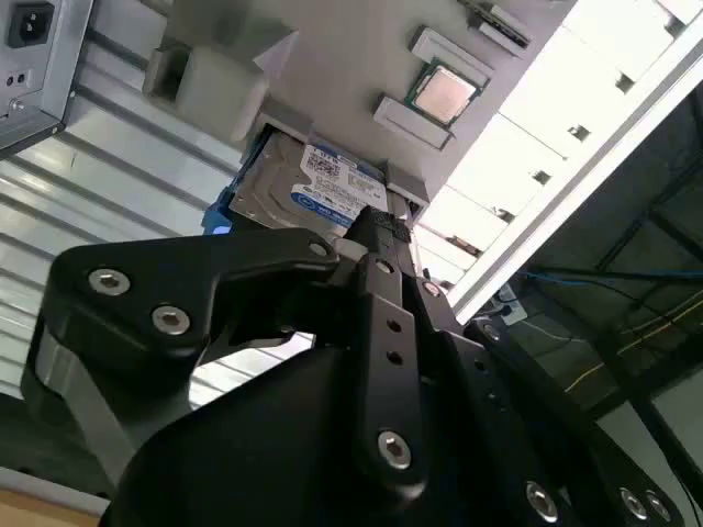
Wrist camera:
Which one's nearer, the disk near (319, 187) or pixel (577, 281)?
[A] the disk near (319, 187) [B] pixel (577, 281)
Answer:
A
